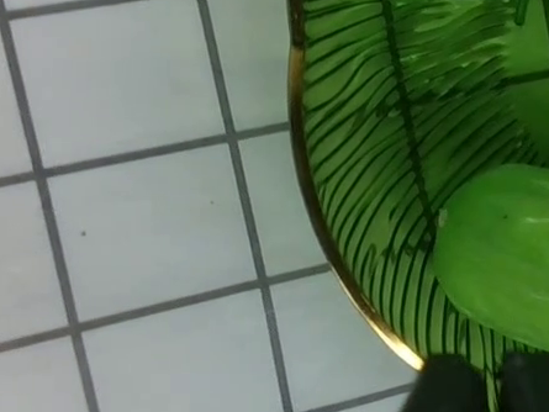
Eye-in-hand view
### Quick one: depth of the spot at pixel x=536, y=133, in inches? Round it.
12 inches

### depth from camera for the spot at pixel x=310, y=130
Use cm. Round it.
27 centimetres

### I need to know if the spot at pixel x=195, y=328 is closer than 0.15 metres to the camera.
no

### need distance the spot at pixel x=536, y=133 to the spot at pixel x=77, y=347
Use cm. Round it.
14 centimetres

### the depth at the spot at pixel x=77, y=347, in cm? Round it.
30 centimetres

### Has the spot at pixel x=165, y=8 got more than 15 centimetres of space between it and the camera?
yes

